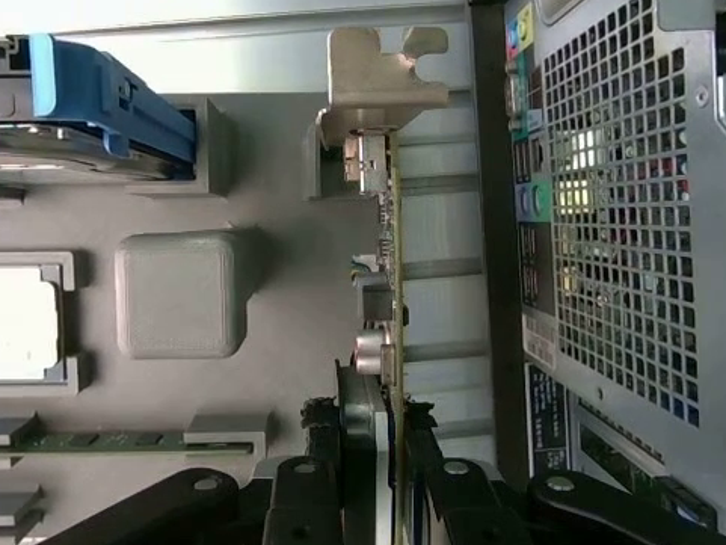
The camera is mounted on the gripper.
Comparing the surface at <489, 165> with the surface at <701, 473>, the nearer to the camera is the surface at <701, 473>.
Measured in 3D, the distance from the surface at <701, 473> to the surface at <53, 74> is 6.8 in.
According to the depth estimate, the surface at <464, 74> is 10.8 in from the camera.
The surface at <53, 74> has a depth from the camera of 4.3 in.
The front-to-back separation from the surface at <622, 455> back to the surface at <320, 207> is 3.2 in.
